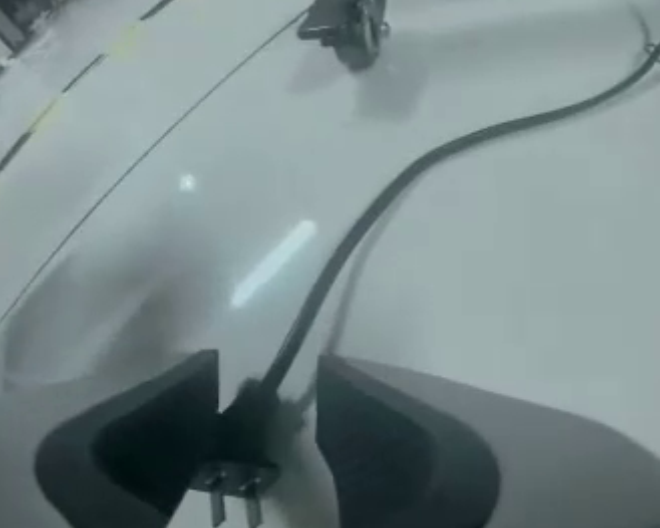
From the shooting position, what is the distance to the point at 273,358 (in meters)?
0.123

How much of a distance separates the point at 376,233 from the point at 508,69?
12.9 cm

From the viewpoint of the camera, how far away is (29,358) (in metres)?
0.144

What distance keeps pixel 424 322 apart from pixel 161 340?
4.70 inches

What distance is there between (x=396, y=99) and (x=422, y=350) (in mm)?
130

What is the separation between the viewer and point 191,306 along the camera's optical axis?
0.455 feet

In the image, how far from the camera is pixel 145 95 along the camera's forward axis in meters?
0.221

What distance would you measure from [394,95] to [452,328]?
12.6 centimetres

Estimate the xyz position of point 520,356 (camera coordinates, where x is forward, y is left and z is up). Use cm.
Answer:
(10.6, -6.9, -3.5)

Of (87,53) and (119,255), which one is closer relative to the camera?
(119,255)

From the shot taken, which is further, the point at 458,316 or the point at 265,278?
the point at 265,278

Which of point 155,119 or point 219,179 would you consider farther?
point 155,119

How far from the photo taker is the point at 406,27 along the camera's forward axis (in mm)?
176

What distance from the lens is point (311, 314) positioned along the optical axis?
0.125m

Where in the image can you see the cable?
[378,205]

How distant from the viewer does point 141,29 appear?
30.5 centimetres

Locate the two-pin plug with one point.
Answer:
(233, 458)

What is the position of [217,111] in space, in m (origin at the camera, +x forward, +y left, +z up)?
(0.186, 0.078, 0.108)

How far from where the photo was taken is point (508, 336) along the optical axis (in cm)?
10.9
